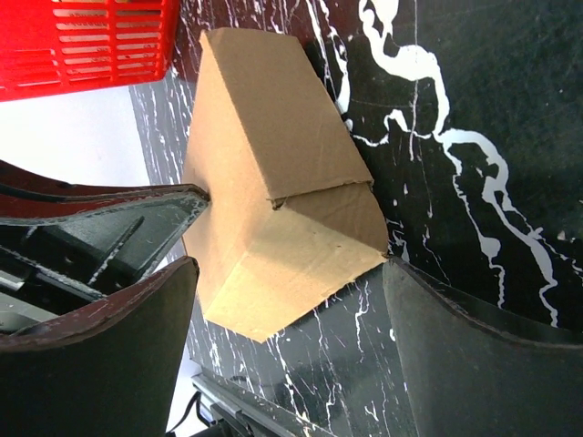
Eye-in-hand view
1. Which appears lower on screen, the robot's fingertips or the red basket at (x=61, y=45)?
The robot's fingertips.
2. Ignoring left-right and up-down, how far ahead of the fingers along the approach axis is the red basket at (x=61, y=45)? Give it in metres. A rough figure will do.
0.27 m.
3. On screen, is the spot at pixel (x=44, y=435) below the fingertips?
Yes.
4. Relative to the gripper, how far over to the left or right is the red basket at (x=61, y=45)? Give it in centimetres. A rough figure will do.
22 cm left.
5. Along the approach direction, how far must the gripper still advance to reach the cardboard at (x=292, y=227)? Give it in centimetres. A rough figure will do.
1 cm.
